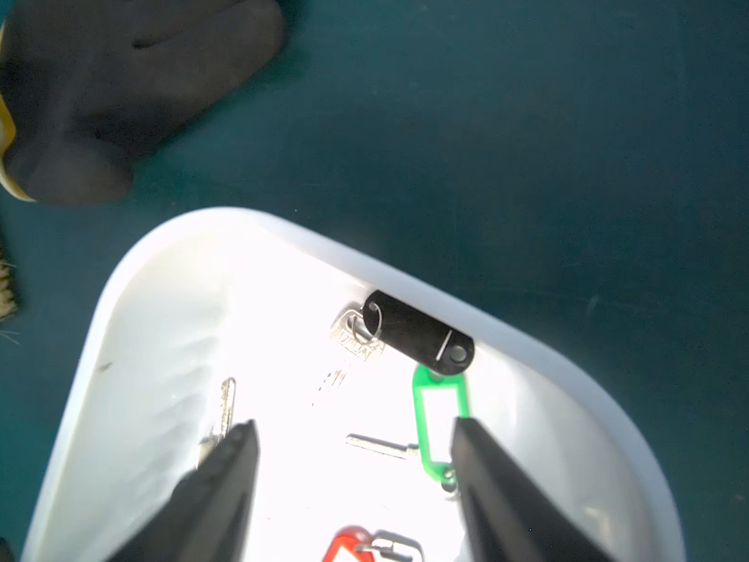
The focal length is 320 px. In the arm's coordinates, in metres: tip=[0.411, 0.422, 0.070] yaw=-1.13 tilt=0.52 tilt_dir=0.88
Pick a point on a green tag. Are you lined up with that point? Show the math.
Green tag: at (440, 393)
Spot straight below the gripper: (384, 392)
Gap right in the picture ~ 0.023 m
Gap up in the picture ~ 0.002 m
Picture right, in the arm's axes = (cos(yaw), sin(yaw)) = (cos(-1.13), sin(-1.13)) = (0.427, -0.904)
Picture up, in the arm's axes = (-sin(yaw), cos(yaw)) = (0.904, 0.427)
Move = gap right * picture right + gap up * picture up = 0.023 * (0.427, -0.904) + 0.002 * (0.904, 0.427) = (0.012, -0.020) m
Target = tip + move = (0.411, 0.422) + (0.012, -0.020) = (0.423, 0.402) m
Distance to move = sqrt(0.012**2 + (-0.020)**2) = 0.023 m
Lined up (within 0.02 m)? 0.023 >= 0.02, so no
